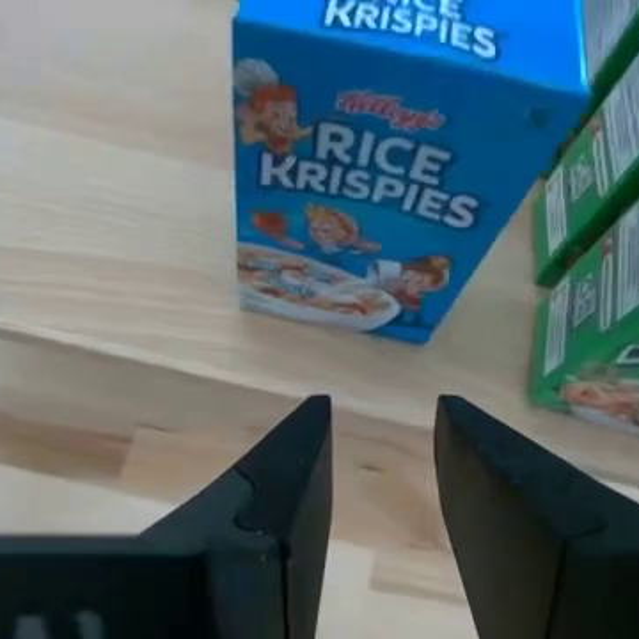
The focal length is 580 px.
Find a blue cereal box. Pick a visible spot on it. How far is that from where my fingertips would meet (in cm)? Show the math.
Where the fingertips would meet: at (387, 421), depth ≈ 10.9 cm
Blue cereal box: at (414, 98), depth ≈ 12.0 cm
Ahead = object depth - fingertip depth = 12.0 - 10.9 = 1.1 cm
Right of the fingertips ≈ 0.7 cm
Down from the fingertips ≈ -6.6 cm
Distance = √(ahead² + right² + down²) = √(1.1² + 0.7² + (-6.6)²) = 6.7 cm
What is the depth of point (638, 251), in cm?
16.1
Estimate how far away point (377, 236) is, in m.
0.161
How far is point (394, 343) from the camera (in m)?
0.217
